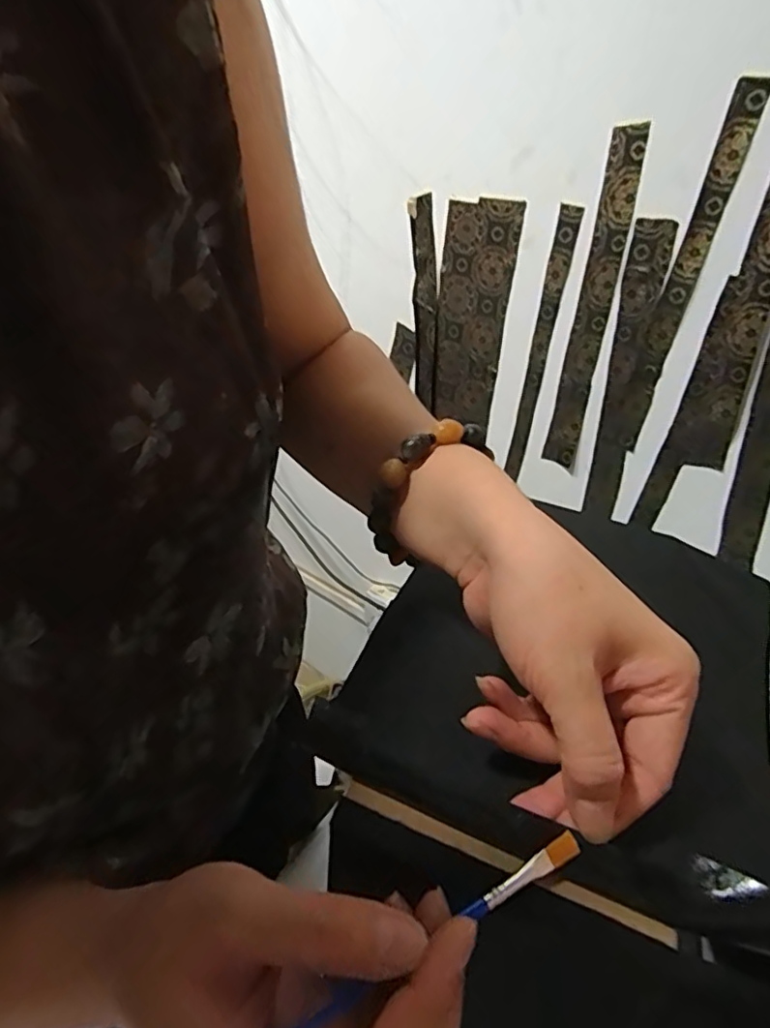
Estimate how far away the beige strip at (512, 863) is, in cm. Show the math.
Opposite edges: (343, 786), (678, 942)
Physical size ~ 13.7 cm
Size in pixels = sqrt((678 - 343)**2 + (942 - 786)**2) = 370 px
Focal length ~ 580 px
Depth = focal length * physical size / size in pixels = 580 * 13.7 / 370 = 21.5 cm
